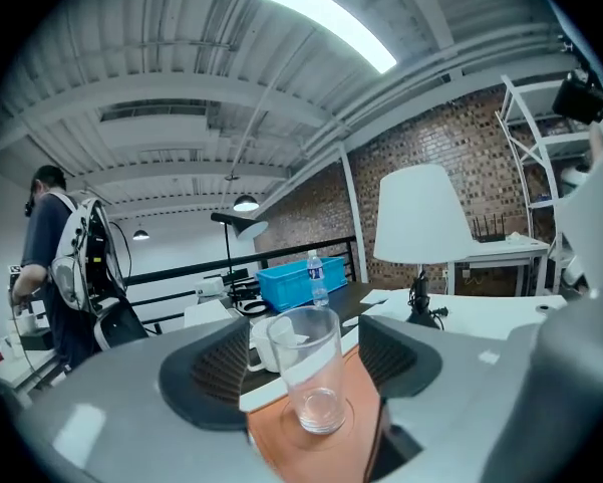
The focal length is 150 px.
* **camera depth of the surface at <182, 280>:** 11.7 ft.
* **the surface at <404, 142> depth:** 5.2 ft.
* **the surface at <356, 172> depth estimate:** 7.5 ft.
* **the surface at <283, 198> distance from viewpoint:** 13.9 ft.
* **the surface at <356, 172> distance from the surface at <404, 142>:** 2.9 ft.
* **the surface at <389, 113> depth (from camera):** 5.3 ft.
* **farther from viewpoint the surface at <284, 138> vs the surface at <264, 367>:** The surface at <284, 138>.
